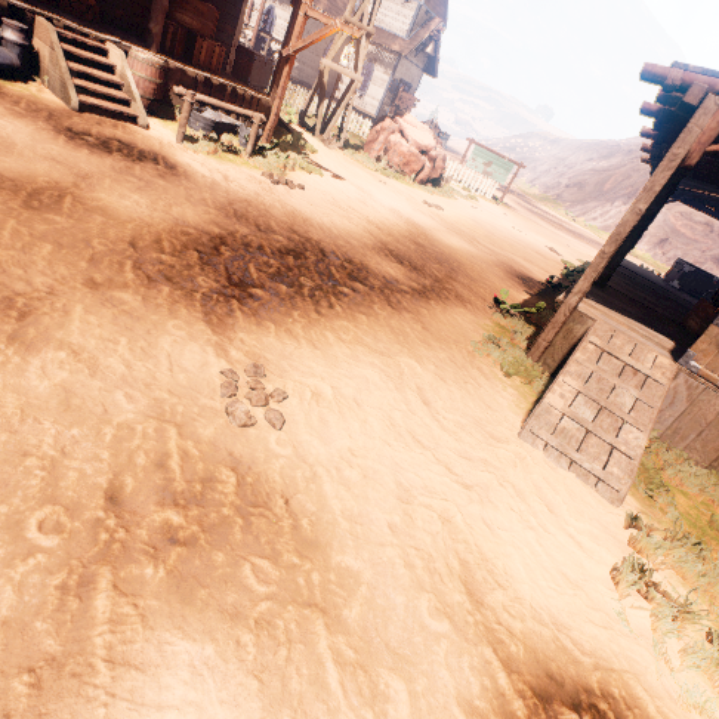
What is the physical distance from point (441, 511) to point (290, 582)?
1309mm

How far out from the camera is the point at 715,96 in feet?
16.0

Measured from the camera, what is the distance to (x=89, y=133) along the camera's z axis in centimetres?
707

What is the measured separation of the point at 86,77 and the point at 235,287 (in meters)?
7.35

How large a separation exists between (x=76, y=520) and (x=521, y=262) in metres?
13.0

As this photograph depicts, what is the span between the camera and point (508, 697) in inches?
93.9

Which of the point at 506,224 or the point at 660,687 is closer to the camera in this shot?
the point at 660,687

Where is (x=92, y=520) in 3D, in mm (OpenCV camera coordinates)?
(-1275, 767, 2266)

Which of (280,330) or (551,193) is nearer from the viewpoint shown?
(280,330)

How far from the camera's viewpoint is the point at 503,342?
6.67 meters

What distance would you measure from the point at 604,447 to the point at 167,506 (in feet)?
13.7

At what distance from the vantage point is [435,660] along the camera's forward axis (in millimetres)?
2381

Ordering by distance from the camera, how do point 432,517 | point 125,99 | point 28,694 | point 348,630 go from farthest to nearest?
1. point 125,99
2. point 432,517
3. point 348,630
4. point 28,694

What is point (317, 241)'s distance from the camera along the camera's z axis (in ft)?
23.9

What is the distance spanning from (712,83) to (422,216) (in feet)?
27.1

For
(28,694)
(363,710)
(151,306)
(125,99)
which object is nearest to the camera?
(28,694)

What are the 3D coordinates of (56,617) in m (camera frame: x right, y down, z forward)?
(-1.20, 1.02, 1.88)

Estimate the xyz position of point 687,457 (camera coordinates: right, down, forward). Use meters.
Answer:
(4.10, 1.23, 5.91)

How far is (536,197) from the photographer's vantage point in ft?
184

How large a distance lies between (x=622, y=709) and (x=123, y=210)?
19.9 ft

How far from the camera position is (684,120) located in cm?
574

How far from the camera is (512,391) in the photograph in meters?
5.59

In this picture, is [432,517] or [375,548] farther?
[432,517]
